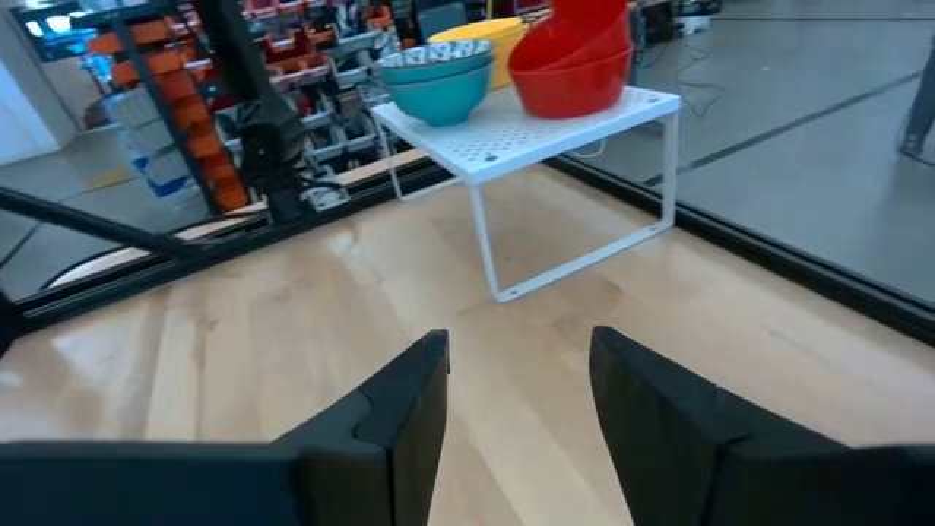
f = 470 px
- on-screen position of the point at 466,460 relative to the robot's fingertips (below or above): below
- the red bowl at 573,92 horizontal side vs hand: right
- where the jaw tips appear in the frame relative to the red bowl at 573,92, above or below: below
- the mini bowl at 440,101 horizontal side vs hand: left
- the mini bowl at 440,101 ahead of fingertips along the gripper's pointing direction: 38.2cm
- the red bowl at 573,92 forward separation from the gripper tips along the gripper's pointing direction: 34.9cm
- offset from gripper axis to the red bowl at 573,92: right: 8.0cm and up: 5.3cm
